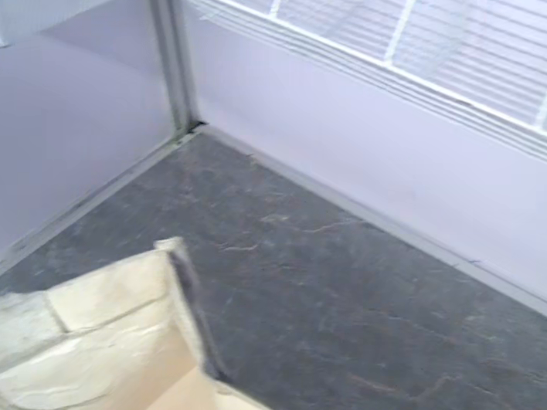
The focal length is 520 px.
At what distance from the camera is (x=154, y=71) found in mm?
809

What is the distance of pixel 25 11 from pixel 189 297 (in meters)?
0.287

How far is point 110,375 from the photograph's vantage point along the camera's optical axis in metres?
0.322

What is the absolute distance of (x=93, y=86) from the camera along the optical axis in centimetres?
73.8

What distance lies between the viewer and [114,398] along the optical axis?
0.342 m

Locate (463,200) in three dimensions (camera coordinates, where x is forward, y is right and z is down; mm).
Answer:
(610, 237, -5)

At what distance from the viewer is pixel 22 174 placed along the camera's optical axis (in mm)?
710

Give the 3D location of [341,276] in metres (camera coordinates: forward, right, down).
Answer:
(0.631, 0.089, 0.082)

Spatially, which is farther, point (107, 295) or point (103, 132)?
point (103, 132)

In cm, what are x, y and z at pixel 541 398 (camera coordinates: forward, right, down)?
(50.6, 28.3, 18.9)

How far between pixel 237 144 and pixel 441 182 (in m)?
0.331

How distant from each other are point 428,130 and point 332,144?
0.150m

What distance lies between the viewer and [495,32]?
46.5 centimetres

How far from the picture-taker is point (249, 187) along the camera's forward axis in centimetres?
74.6

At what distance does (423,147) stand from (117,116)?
0.442 meters

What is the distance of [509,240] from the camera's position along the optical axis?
0.594 m

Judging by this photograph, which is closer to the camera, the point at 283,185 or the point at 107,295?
the point at 107,295

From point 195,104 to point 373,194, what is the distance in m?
0.332

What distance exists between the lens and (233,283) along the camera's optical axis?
0.635 metres

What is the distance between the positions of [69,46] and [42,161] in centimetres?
14.3

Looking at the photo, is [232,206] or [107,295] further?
[232,206]
